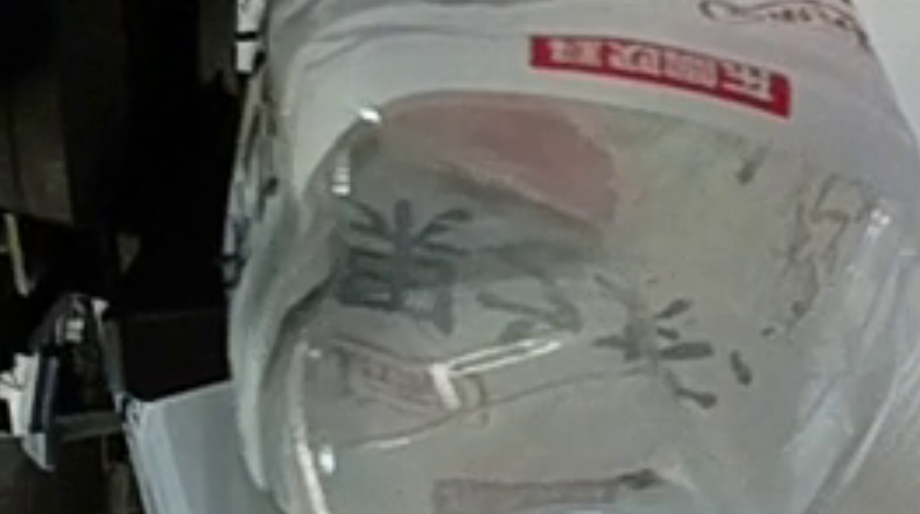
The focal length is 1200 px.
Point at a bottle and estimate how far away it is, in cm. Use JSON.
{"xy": [585, 225], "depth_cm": 11.5}
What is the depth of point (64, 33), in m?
0.15
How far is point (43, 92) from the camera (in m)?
0.15
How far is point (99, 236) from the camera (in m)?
0.17
